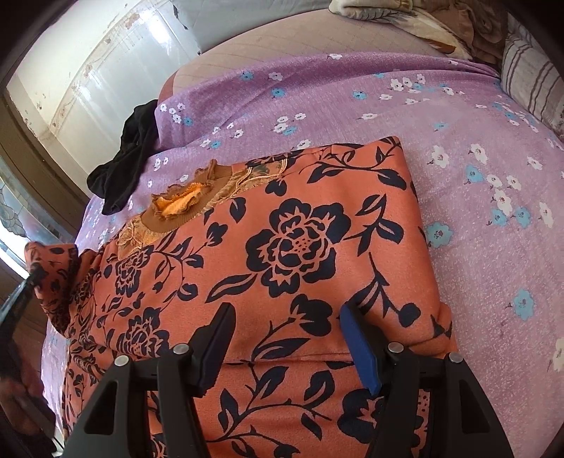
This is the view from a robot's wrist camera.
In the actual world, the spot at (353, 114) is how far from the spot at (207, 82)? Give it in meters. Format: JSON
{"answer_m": 0.298}
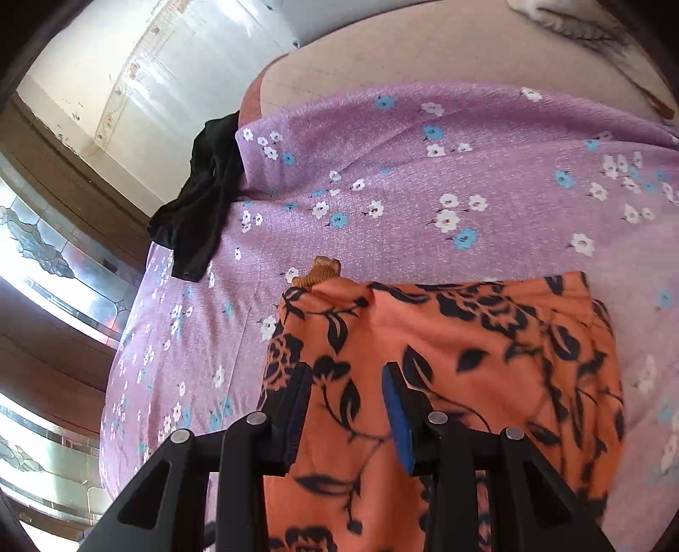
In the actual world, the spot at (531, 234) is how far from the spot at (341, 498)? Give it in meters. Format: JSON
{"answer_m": 0.235}
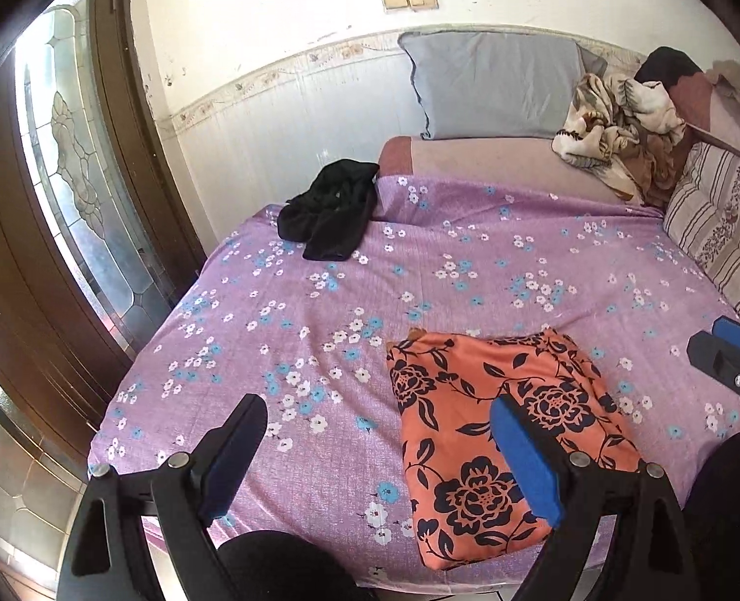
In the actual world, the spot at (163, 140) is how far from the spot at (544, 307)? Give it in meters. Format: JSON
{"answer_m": 1.364}
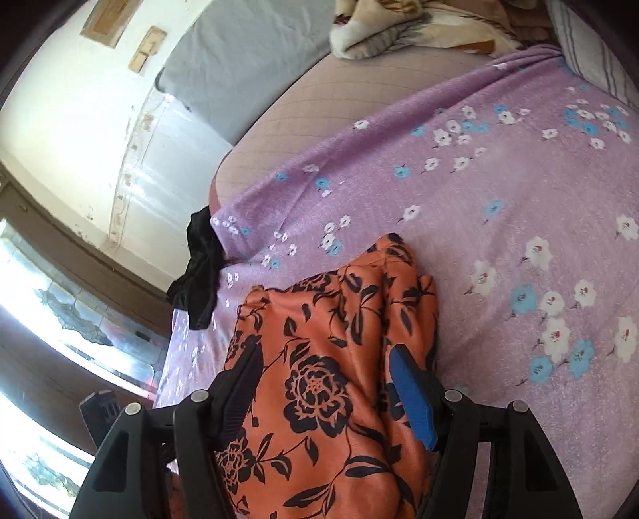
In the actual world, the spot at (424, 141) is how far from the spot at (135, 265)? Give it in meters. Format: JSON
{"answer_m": 1.401}
